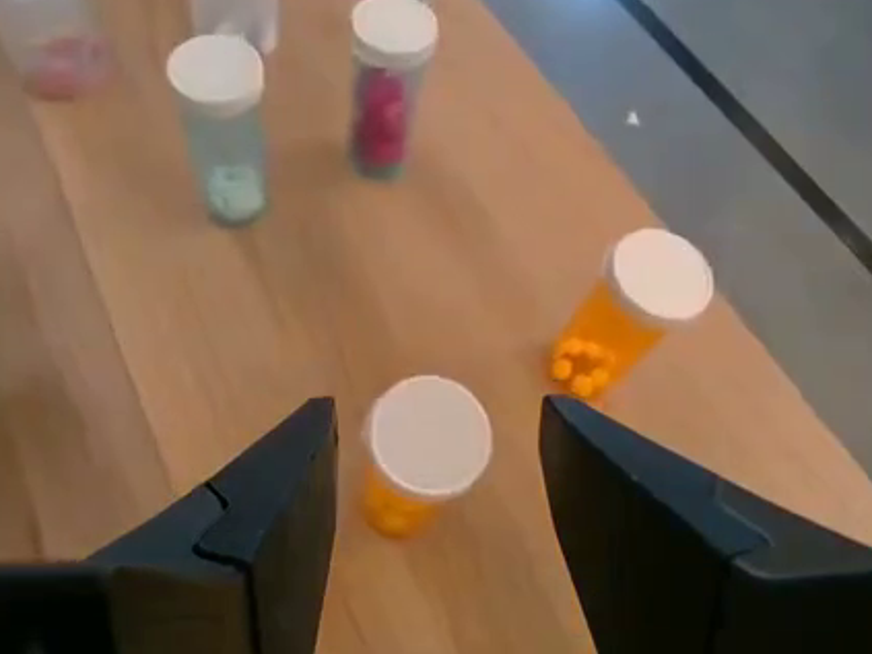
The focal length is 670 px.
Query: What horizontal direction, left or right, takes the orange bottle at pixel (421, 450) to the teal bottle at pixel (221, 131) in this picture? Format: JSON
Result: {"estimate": "left"}
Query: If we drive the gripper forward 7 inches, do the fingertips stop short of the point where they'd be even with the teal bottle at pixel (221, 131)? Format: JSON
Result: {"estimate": false}
